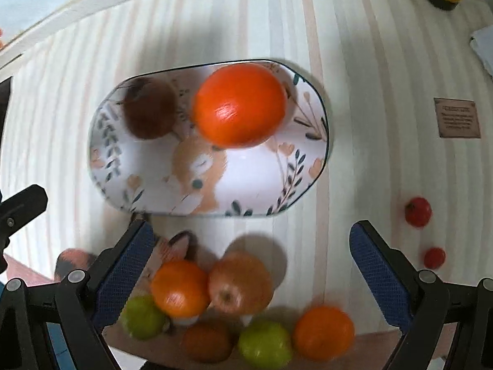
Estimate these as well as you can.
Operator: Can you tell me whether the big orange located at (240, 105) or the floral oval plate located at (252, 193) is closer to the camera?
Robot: the big orange
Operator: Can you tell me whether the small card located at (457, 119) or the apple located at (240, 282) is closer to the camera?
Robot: the apple
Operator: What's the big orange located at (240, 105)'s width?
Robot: approx. 8.2 centimeters
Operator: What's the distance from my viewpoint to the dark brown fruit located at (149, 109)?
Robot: approx. 22.8 centimeters
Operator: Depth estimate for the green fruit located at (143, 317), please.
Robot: approx. 22.2 centimeters
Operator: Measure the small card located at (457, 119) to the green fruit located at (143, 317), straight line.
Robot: approx. 43.4 centimeters
